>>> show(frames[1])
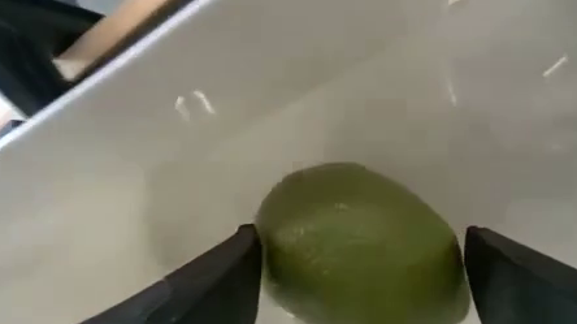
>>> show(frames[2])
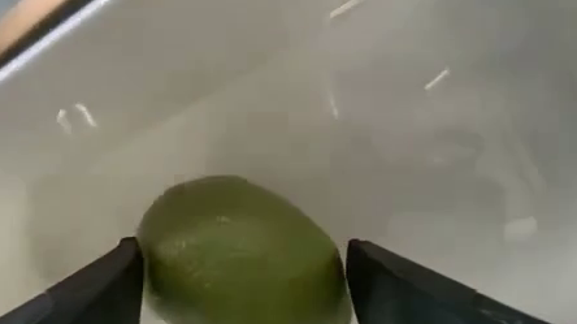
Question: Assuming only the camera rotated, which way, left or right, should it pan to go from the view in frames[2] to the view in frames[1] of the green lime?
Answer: left

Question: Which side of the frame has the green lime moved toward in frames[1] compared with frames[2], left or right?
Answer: right

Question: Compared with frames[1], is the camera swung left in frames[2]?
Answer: no

